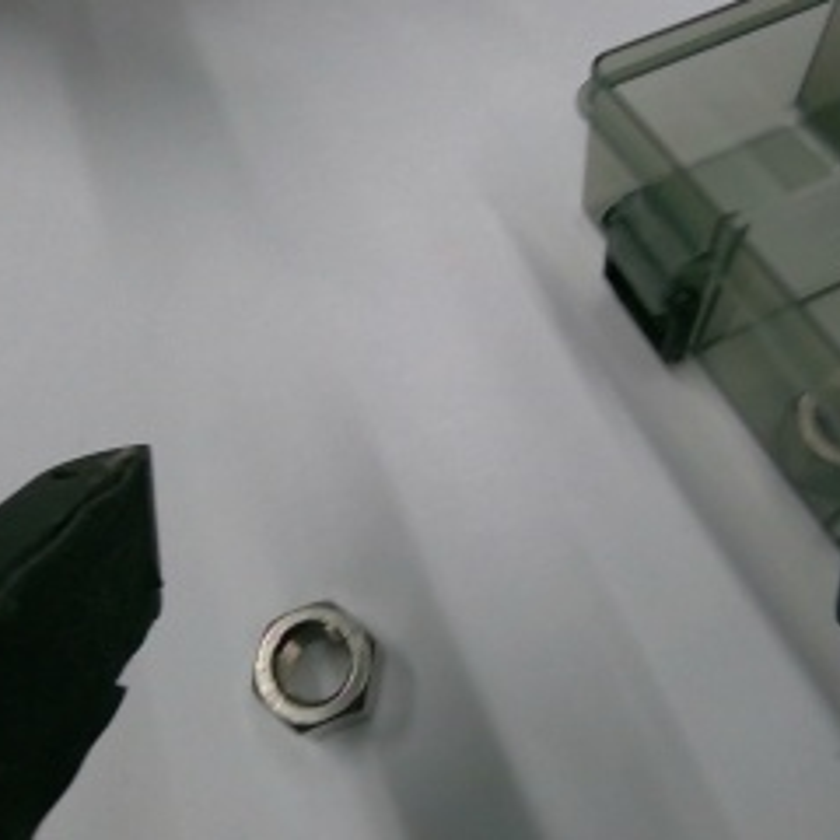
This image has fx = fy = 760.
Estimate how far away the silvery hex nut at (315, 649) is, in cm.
13.4
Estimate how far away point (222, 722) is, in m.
0.142
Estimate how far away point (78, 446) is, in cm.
17.3
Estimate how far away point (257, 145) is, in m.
0.213
